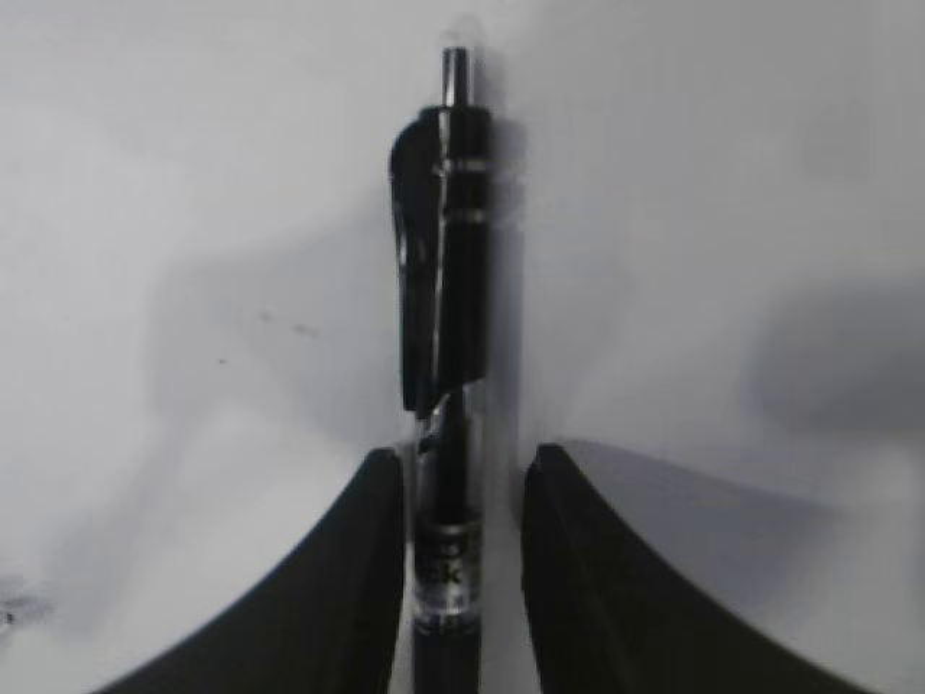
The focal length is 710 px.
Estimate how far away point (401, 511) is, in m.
0.112
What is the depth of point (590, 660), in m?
0.071
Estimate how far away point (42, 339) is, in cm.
12.5
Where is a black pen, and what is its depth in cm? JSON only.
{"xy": [438, 165], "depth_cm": 10.7}
